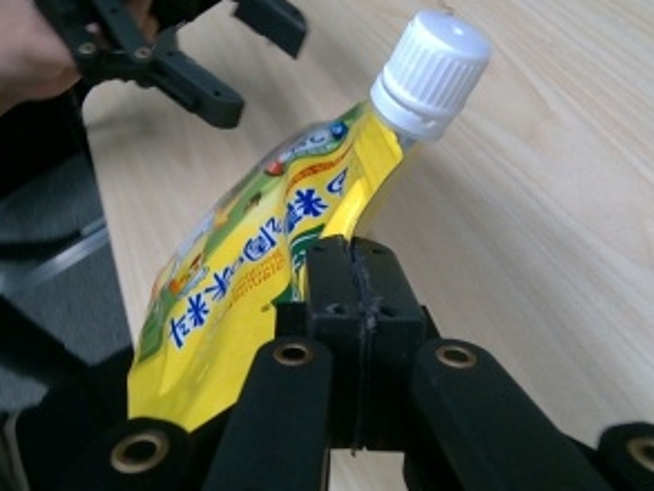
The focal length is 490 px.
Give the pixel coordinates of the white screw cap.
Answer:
(429, 70)

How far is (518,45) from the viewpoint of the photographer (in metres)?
0.279

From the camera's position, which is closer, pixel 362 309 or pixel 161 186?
pixel 362 309

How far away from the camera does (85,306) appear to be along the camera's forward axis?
1151 mm

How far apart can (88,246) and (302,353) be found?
1.303 m

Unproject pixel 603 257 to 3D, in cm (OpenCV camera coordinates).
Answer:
(11.8, 0.5, 21.4)

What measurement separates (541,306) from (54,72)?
27.3 centimetres

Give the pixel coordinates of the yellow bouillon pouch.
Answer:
[237,277]

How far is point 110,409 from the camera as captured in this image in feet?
1.185

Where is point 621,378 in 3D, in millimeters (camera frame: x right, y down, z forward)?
(112, 51, 193)

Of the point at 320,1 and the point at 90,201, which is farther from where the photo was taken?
the point at 90,201

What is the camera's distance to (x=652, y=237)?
0.212 meters

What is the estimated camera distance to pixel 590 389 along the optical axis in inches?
7.66

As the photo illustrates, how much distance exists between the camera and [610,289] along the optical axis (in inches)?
8.20

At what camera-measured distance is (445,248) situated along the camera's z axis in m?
0.239

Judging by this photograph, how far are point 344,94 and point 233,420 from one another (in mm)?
275

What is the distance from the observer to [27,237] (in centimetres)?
128.7

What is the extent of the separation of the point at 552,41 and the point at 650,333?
166 mm

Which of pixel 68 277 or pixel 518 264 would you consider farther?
pixel 68 277
